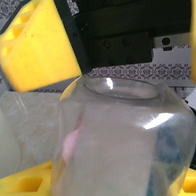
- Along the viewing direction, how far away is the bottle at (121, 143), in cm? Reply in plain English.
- The depth of the bottle at (121, 143) is 4.7 cm.
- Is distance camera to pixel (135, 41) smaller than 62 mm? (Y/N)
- N
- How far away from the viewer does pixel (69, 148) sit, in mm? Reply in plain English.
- The range from the camera to pixel (69, 148) is 49 mm.
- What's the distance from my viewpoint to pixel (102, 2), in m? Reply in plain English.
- In camera coordinates, pixel (102, 2) has a depth of 0.134 m.
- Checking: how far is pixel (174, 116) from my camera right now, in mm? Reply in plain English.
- The camera is separated from pixel (174, 116) by 50 mm.
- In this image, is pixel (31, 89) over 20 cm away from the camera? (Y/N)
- N
